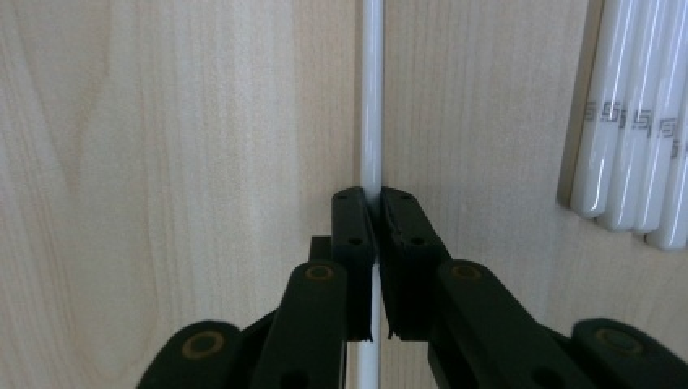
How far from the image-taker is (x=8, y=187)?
4.19 inches

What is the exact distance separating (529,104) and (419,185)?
0.04m

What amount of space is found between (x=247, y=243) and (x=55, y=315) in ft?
0.23

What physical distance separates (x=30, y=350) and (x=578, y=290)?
0.614ft

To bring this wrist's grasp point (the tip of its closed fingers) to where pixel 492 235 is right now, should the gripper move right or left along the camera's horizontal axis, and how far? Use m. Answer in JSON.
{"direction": "right", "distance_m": 0.037}

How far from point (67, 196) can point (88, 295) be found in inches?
1.33

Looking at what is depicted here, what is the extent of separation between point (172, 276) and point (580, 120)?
13.3cm

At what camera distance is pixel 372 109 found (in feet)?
0.33

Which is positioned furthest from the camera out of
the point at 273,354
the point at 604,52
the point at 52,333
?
the point at 52,333

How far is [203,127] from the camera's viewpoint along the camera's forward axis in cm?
10.2

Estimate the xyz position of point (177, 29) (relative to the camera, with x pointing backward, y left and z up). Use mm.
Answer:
(-96, 46, 45)

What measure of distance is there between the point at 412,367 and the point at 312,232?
0.06 meters

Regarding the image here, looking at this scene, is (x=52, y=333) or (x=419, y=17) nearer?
(x=419, y=17)

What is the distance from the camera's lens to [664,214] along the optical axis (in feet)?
0.33

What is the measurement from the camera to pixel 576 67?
97 millimetres

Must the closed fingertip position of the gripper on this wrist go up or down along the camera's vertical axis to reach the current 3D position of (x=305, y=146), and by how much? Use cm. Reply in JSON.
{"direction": "up", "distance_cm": 2.2}

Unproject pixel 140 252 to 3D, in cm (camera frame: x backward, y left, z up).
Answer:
(-11.2, 6.5, -1.8)

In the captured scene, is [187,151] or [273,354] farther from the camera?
[187,151]

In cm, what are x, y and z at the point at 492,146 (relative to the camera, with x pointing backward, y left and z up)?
(-10.3, -4.4, 1.4)

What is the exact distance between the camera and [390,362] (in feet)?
0.35

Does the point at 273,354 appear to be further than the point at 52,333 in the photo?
No

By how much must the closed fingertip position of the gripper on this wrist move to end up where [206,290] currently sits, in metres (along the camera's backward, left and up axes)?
(-0.002, 0.055, -0.024)

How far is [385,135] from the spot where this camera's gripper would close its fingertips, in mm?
27

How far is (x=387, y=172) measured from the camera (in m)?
0.10

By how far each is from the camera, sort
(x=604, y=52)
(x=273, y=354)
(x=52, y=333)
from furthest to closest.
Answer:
1. (x=52, y=333)
2. (x=604, y=52)
3. (x=273, y=354)

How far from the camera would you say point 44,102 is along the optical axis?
10.0 cm

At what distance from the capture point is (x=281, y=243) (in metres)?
0.11
